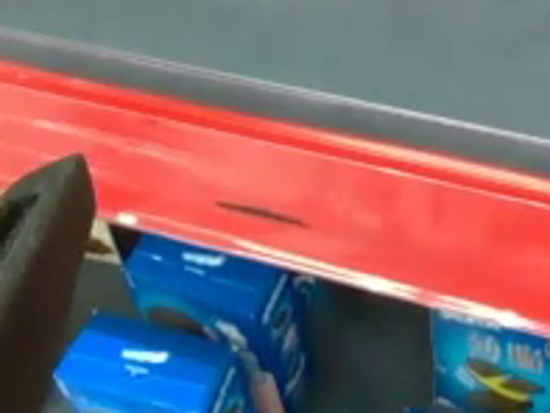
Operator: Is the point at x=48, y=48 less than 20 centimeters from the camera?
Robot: no
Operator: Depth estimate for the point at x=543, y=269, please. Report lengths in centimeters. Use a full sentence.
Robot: From the lens, the point at x=543, y=269 is about 22.4 centimeters away.
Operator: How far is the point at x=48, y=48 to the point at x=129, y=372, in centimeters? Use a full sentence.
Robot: The Euclidean distance from the point at x=48, y=48 to the point at x=129, y=372 measures 28.3 centimeters.
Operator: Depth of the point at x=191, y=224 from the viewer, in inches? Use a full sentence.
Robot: In this image, the depth of the point at x=191, y=224 is roughly 10.6 inches.
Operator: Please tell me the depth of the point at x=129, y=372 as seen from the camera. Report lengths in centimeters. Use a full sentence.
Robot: Relative to the camera, the point at x=129, y=372 sits at a depth of 51.6 centimeters.
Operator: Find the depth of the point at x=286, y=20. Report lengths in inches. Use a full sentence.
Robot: The point at x=286, y=20 lies at roughly 10.3 inches from the camera.
